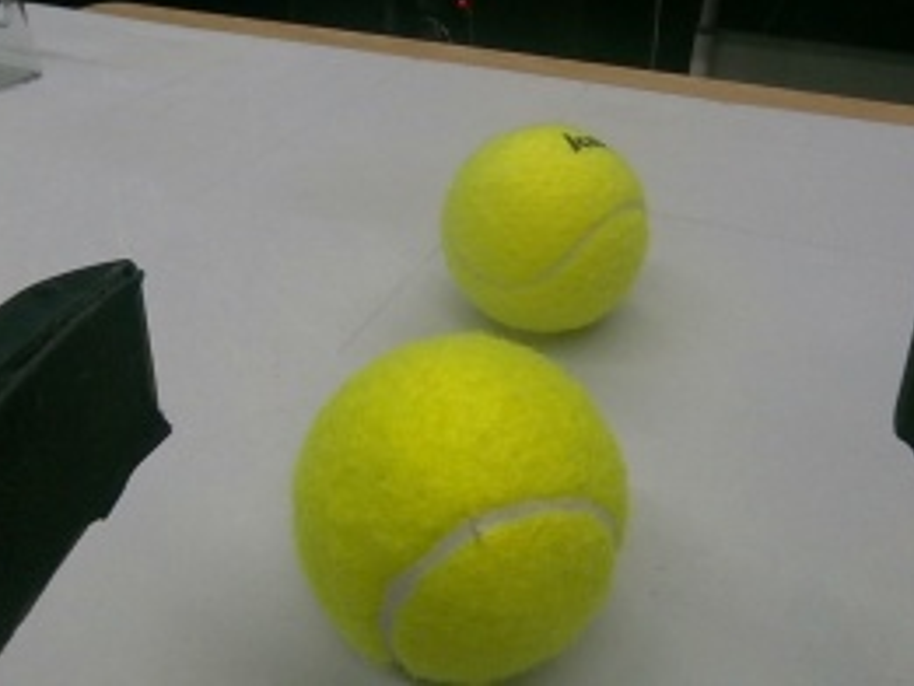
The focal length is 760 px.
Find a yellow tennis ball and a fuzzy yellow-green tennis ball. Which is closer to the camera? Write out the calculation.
Yellow tennis ball: pixel (548, 208), depth ≈ 21.4 cm
Fuzzy yellow-green tennis ball: pixel (460, 488), depth ≈ 12.4 cm
Depths: 12.4 < 21.4
Closer to the camera: fuzzy yellow-green tennis ball
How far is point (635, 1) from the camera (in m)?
1.602
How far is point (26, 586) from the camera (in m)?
0.067
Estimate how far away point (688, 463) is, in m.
0.207
